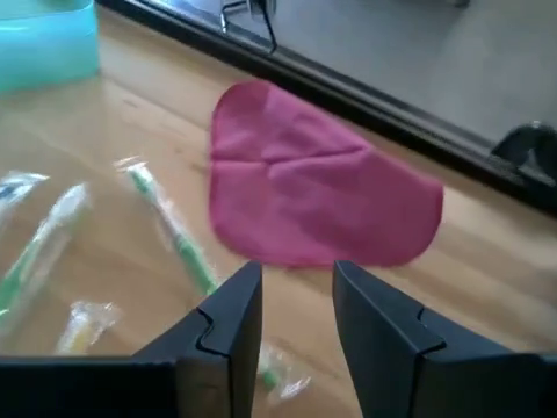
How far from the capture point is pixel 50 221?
0.248 metres

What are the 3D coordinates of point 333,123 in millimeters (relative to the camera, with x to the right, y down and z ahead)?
(50, -77, 341)

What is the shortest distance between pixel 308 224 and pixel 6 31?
0.277 metres

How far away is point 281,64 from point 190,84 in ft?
0.321

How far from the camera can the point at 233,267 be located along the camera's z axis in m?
0.270

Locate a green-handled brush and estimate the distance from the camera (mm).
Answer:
(196, 265), 261 mm

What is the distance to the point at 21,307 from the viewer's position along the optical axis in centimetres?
22.4

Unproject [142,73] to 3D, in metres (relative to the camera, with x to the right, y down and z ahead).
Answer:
(-0.135, -0.134, 0.367)

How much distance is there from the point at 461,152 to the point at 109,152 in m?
0.326

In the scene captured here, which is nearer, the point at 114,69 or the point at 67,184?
the point at 67,184

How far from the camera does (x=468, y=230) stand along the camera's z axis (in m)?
0.333

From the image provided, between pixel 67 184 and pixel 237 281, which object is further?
pixel 67 184

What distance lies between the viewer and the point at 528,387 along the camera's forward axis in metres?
0.038

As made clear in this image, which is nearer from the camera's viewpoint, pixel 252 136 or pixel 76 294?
pixel 76 294

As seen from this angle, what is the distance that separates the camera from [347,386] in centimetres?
24.0

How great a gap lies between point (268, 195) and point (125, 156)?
0.123m

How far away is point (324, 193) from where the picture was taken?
0.302 m

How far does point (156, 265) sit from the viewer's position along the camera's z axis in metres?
0.260
